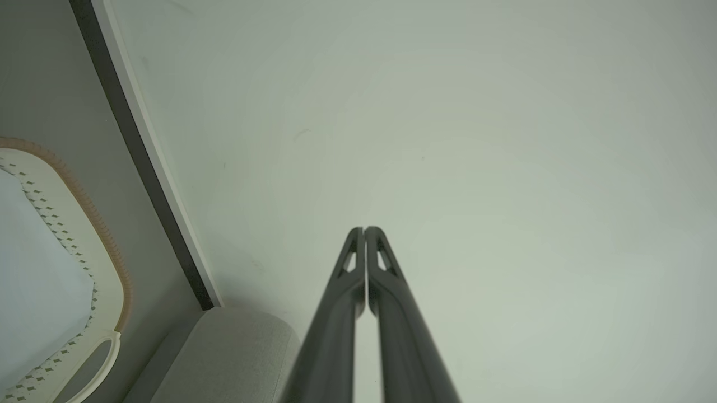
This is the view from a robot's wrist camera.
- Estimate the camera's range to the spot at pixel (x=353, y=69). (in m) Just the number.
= 0.474
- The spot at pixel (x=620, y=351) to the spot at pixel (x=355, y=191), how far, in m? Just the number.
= 1.026
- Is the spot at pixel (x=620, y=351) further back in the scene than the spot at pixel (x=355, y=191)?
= yes
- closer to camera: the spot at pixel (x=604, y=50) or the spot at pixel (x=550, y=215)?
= spot at pixel (x=604, y=50)
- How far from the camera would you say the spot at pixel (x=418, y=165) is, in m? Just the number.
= 0.563
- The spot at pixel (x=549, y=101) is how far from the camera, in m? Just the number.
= 0.488
